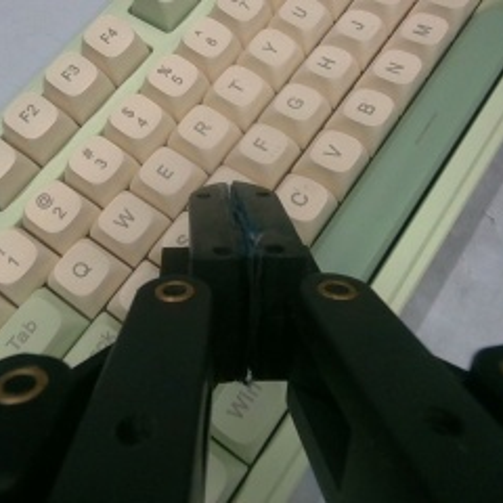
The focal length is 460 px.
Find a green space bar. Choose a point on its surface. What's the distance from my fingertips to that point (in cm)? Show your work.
Where the fingertips would meet: pixel (225, 232), depth ≈ 10.8 cm
Green space bar: pixel (432, 130), depth ≈ 13.4 cm
Forward = object depth - fingertip depth = 13.4 - 10.8 = 2.6 cm
Right of the fingertips ≈ 6.3 cm
Down from the fingertips ≈ -3.1 cm
Total distance = sqrt(forward^2 + right^2 + down^2) = sqrt(2.6^2 + 6.3^2 + (-3.1)^2) = 7.5 cm
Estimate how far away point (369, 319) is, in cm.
7.0
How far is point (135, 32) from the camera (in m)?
0.152
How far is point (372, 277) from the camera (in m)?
0.129
